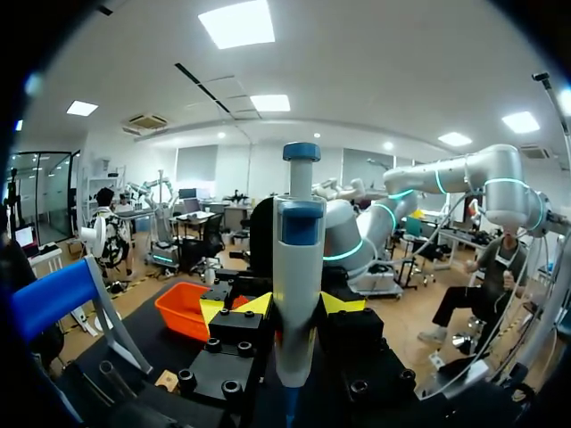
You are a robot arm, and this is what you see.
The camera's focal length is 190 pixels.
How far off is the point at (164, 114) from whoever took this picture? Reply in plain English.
The point at (164, 114) is at a depth of 2548 mm.

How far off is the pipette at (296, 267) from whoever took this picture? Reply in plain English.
The pipette at (296, 267) is at a depth of 85 mm.

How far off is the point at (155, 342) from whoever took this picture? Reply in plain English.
The point at (155, 342) is at a depth of 319 mm.

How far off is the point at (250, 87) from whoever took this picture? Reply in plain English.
The point at (250, 87) is at a depth of 2126 mm.

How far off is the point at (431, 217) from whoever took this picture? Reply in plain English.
The point at (431, 217) is at a depth of 4285 mm.

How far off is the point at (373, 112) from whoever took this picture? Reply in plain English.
The point at (373, 112) is at a depth of 2623 mm.

